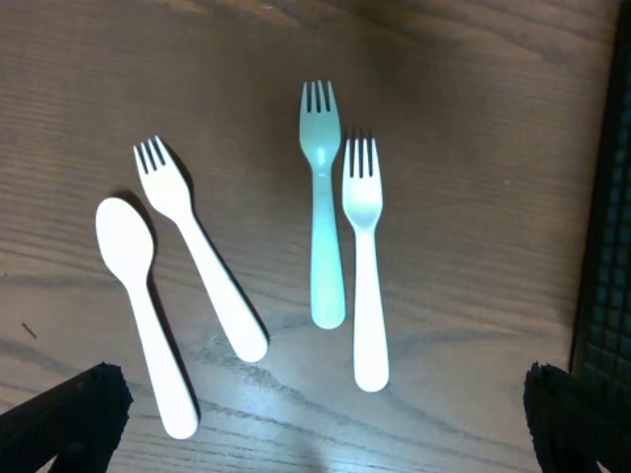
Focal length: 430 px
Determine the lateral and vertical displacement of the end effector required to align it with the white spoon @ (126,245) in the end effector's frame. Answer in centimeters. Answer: Left: 12.4 centimetres / down: 5.2 centimetres
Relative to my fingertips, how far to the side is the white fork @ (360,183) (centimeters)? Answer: Right: 2.5 centimetres
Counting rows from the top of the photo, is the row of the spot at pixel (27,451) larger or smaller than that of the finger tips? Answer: Larger
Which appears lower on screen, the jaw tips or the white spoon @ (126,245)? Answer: The jaw tips
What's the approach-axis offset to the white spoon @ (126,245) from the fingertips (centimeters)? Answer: Roughly 17.1 centimetres
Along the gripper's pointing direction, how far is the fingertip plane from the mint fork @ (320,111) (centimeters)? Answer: Roughly 20.9 centimetres
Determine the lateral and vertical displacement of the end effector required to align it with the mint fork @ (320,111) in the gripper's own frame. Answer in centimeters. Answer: Left: 0.1 centimetres / up: 2.5 centimetres
